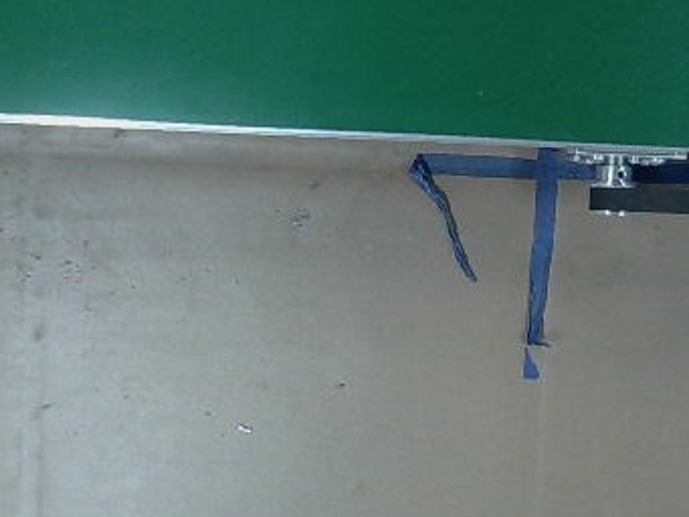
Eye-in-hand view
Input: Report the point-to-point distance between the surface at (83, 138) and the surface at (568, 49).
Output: ~9.4 inches
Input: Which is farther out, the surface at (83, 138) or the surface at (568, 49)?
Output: the surface at (83, 138)
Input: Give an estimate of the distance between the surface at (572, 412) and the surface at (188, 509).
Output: ~7.7 inches
